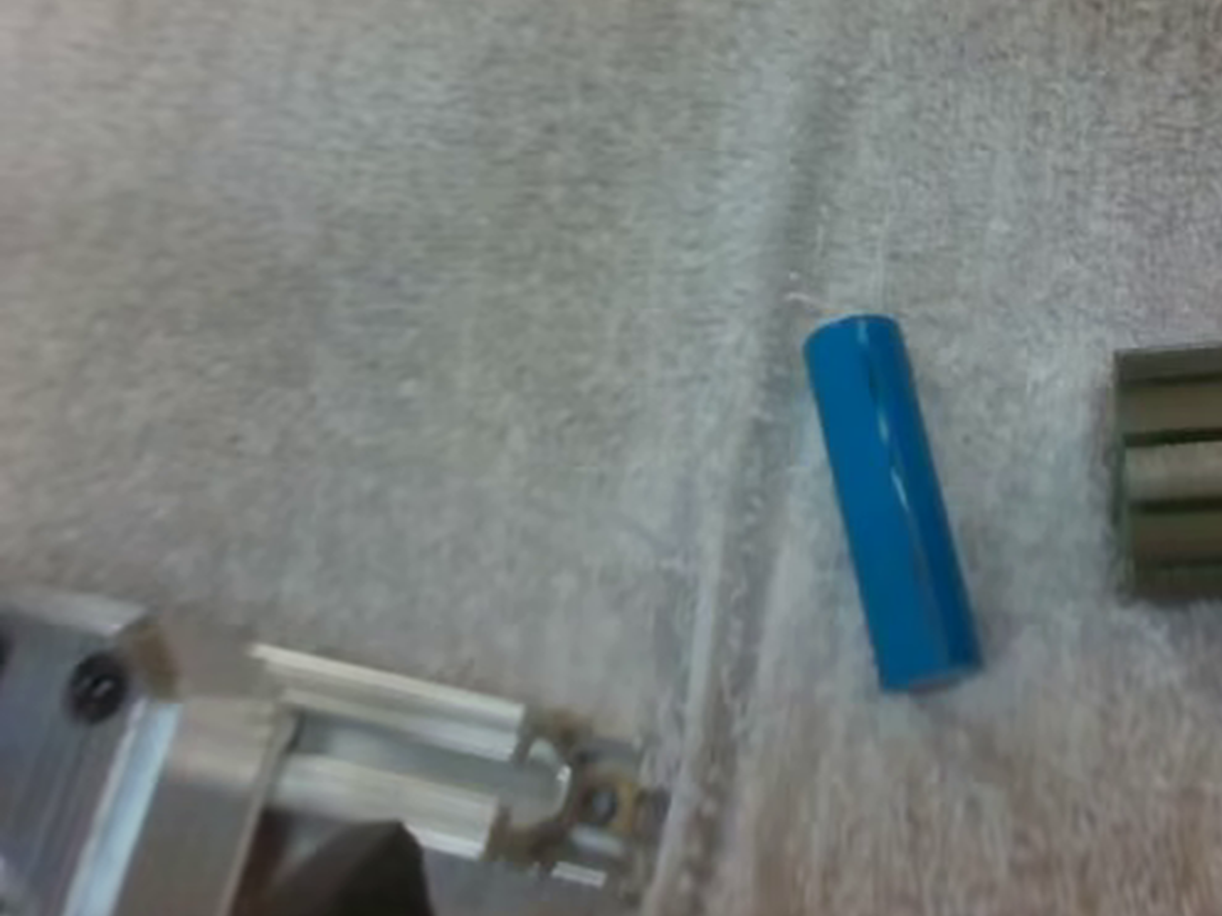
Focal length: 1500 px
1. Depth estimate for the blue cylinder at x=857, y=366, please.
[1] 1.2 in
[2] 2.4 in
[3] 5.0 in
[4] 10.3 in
4
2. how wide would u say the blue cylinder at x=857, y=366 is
0.7 in
